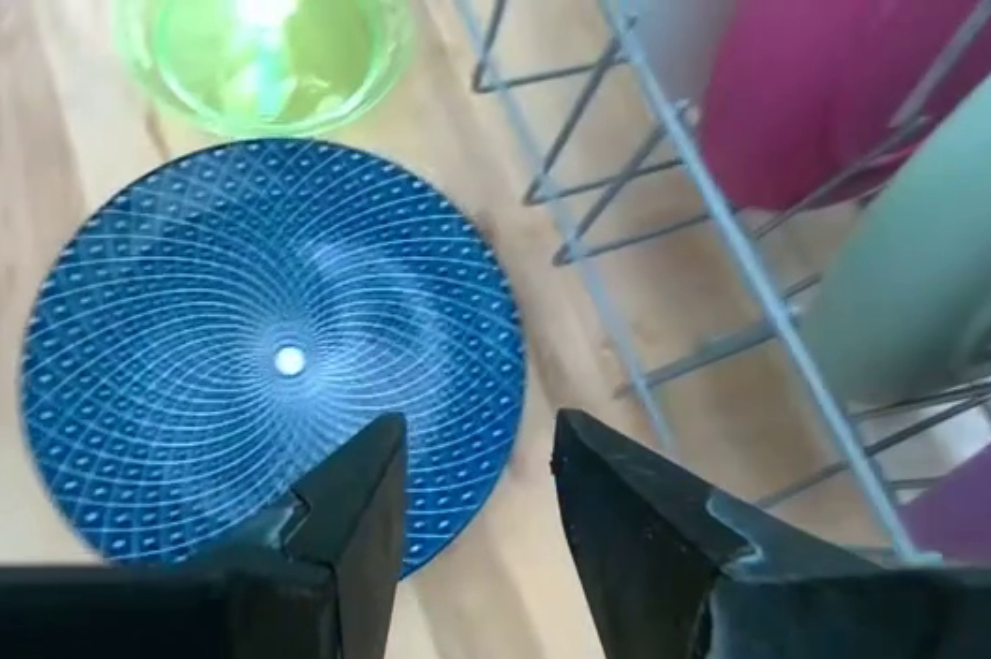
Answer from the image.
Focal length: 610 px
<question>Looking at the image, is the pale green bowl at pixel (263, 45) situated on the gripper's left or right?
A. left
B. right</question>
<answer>A</answer>
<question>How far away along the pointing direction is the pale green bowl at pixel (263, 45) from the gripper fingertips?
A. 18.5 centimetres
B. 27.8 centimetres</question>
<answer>B</answer>
